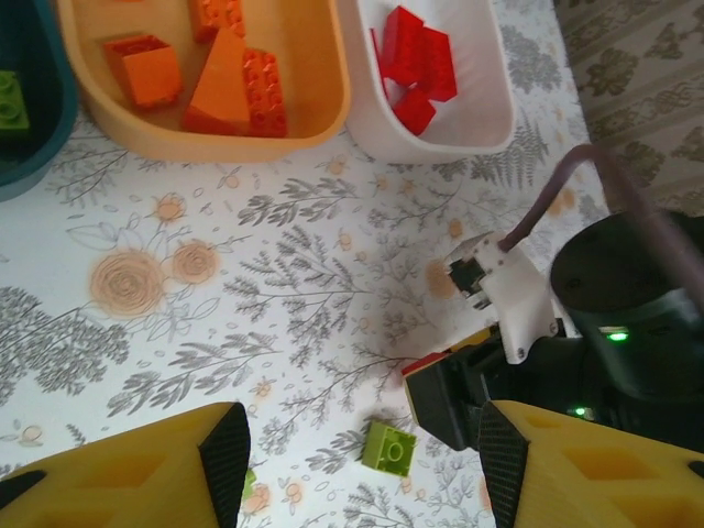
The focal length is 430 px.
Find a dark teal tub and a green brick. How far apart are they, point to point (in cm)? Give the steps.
Dark teal tub: pixel (30, 39), depth ~ 21.7 cm
Green brick: pixel (389, 446), depth ~ 31.9 cm
Gap in the image plane ~ 31.5 cm
Depth gap = 31.9 - 21.7 = 10.2 cm
Straight-line distance = sqrt(gap in the image plane**2 + depth gap**2) = sqrt(31.5**2 + 10.2**2) = 33.1 cm
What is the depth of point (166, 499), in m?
0.058
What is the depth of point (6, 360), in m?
0.223
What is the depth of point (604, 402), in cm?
21.1
